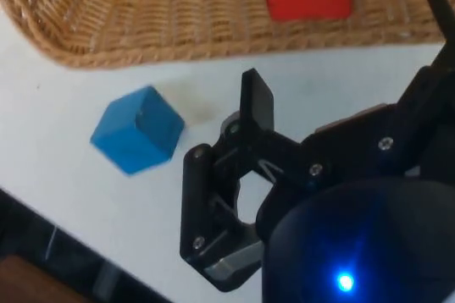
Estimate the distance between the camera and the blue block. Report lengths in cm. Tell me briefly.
40.3 centimetres, roughly.
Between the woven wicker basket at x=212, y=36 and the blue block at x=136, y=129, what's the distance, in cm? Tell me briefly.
I get 12.1 centimetres.
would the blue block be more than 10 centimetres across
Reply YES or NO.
NO
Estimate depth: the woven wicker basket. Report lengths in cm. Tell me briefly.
Estimated at 32.4 centimetres.
